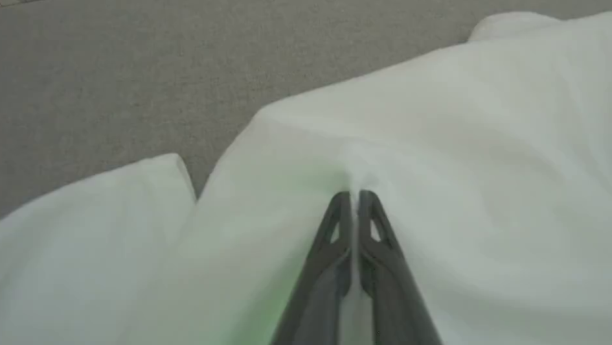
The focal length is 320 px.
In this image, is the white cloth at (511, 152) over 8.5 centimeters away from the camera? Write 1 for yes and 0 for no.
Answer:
1
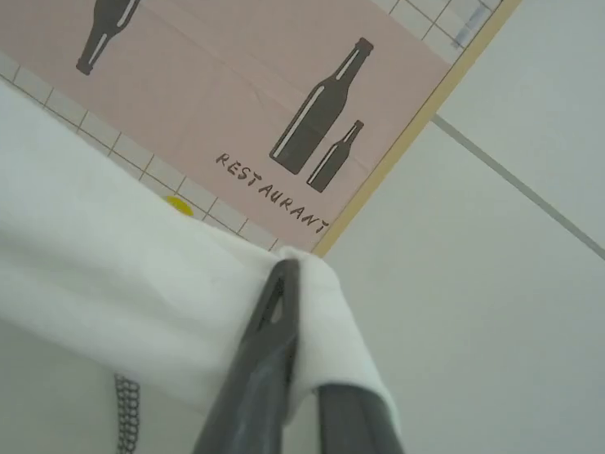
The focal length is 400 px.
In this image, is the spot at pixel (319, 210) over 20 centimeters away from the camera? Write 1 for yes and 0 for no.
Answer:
1
